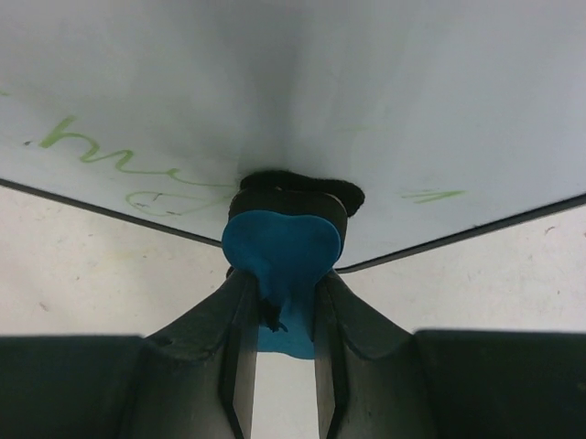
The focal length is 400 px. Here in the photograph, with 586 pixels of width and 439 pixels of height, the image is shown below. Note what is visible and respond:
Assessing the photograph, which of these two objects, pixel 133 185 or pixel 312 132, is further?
pixel 133 185

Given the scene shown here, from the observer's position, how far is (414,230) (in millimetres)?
151

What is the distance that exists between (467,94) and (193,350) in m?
0.075

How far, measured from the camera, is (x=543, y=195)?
0.116 m

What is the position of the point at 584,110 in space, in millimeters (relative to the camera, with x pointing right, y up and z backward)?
(62, 23, -83)

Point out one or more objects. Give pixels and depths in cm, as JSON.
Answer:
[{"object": "blue eraser", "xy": [279, 241], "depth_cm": 11.2}]

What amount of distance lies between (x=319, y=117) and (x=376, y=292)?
0.150m

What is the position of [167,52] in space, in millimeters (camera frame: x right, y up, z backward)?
(-26, 34, -80)

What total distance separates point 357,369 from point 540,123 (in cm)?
7.2

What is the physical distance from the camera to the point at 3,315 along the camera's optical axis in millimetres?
184

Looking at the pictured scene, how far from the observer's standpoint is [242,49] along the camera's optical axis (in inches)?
3.05

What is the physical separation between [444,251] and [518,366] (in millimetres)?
199

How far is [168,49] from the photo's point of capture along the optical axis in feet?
0.261

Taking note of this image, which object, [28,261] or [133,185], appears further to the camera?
[28,261]

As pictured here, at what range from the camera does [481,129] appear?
9.3cm

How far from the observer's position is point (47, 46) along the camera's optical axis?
0.268 ft

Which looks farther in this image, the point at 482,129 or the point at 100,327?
the point at 100,327

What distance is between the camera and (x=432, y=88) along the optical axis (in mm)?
84
